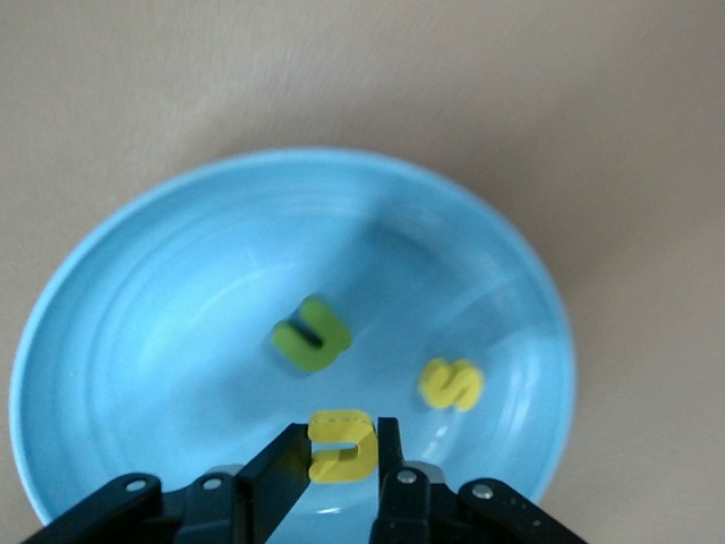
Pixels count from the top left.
<question>What's the distance from my viewpoint to the blue plate located at (147,339) (cm)? Round it.</question>
<answer>16 centimeters</answer>
<question>What's the distance from my viewpoint to the surface at (373,336) (cm)? Round it.</question>
<answer>17 centimeters</answer>
<question>What's the distance from my viewpoint to the surface at (568,204) (cm)? Round it.</question>
<answer>18 centimeters</answer>
<question>What's the distance from my viewpoint to the surface at (79,313) (cm)? Round it.</question>
<answer>14 centimeters</answer>
<question>What's the distance from my viewpoint to the surface at (572,485) (cm)? Round it.</question>
<answer>22 centimeters</answer>
<question>What's the distance from my viewpoint to the surface at (604,58) (cm)? Round it.</question>
<answer>16 centimeters</answer>
<question>What distance separates the surface at (240,423) from the camera (cm)? Round it.</question>
<answer>18 centimeters</answer>
<question>Tell me the distance from the viewpoint to the surface at (383,266). Give it in cm. Round it.</question>
<answer>17 centimeters</answer>
